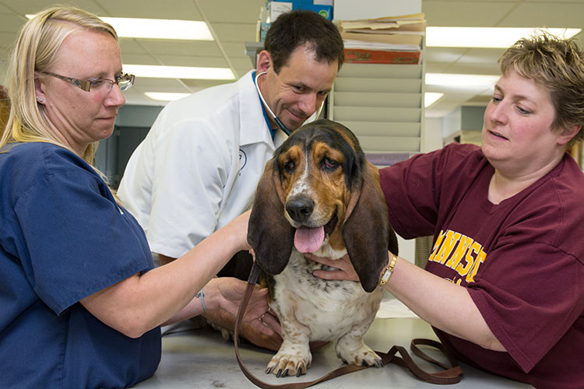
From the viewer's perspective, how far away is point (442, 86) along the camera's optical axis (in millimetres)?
11555

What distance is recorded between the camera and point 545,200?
5.10 ft

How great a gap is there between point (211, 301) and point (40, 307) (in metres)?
0.63

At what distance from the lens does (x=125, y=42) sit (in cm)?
868

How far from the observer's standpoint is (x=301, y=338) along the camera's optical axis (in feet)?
5.51

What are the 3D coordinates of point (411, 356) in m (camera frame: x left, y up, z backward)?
(-0.44, -0.59, -1.88)

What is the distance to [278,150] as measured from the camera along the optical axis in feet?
5.40

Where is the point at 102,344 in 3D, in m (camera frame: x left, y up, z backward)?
(0.49, -0.39, -1.33)

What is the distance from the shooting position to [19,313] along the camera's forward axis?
1.23 metres

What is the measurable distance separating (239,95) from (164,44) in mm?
7045

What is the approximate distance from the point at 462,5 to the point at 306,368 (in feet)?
19.7

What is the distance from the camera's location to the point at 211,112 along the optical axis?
2.31 m

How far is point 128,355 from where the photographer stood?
4.55ft

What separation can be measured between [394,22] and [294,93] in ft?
3.49

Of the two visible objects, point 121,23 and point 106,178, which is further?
point 121,23

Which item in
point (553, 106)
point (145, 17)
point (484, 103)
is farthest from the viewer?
point (484, 103)

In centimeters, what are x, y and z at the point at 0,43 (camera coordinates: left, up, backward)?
(507, 263, -896)

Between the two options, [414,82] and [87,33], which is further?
[414,82]

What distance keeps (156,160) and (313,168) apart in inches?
40.1

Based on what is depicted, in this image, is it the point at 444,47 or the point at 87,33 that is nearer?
the point at 87,33

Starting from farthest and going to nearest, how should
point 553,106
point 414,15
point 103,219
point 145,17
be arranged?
point 145,17
point 414,15
point 553,106
point 103,219

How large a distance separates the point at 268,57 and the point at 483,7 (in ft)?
16.8

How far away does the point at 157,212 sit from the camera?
209 cm
